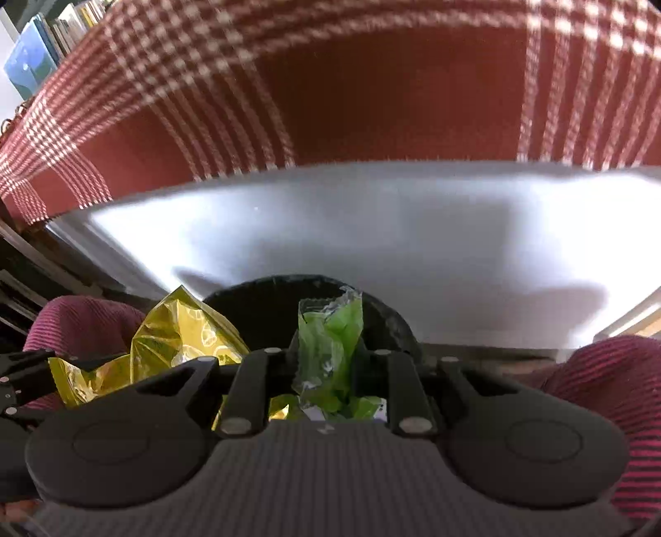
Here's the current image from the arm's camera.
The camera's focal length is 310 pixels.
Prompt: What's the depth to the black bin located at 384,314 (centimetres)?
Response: about 25.1 cm

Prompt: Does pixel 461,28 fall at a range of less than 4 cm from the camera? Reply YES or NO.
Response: NO

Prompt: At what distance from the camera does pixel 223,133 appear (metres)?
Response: about 0.159 m

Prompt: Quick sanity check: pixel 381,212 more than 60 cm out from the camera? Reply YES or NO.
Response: NO

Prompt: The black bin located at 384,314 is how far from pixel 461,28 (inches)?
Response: about 8.4 in

